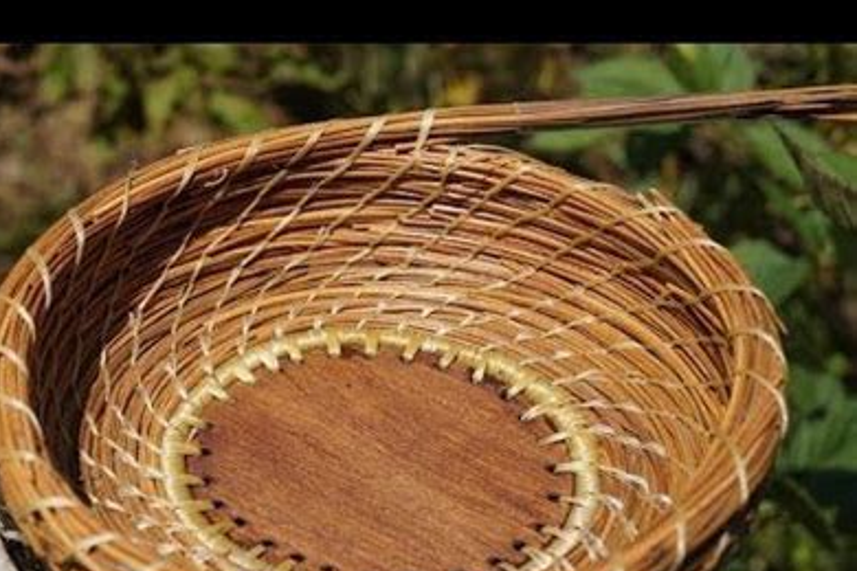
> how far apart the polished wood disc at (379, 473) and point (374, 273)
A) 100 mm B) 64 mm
B)
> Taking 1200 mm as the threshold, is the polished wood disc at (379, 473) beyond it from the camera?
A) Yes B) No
B)
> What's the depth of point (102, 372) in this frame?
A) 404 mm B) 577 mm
B)
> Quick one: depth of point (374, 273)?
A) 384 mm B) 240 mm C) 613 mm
C)
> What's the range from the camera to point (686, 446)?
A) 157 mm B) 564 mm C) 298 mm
B)
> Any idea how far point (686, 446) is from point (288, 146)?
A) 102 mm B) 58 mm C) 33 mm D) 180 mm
A)
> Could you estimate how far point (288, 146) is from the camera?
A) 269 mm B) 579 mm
B)
